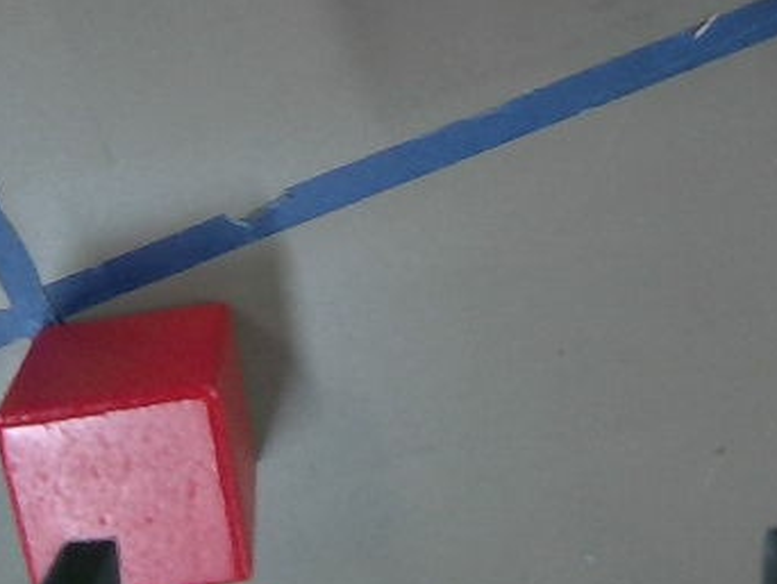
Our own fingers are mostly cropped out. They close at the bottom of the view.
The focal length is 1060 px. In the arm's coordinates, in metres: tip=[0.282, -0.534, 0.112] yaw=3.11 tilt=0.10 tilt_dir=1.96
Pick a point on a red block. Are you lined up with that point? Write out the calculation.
Red block: pixel (121, 428)
Where the gripper would land: (385, 313)
Offset right in the picture ~ -0.059 m
Offset up in the picture ~ -0.007 m
Picture right, in the arm's axes = (cos(yaw), sin(yaw)) = (cos(3.11), sin(3.11)) = (-1.000, 0.032)
Picture up, in the arm's axes = (-sin(yaw), cos(yaw)) = (-0.032, -1.000)
Move = offset right * picture right + offset up * picture up = -0.059 * (-1.000, 0.032) + (-0.007) * (-0.032, -1.000) = (0.059, 0.005) m
Target = tip + move = (0.282, -0.534) + (0.059, 0.005) = (0.341, -0.529) m
Length of the move = sqrt(0.059**2 + 0.005**2) = 0.059 m
Lined up (within 0.02 m)? 0.059 >= 0.02, so no
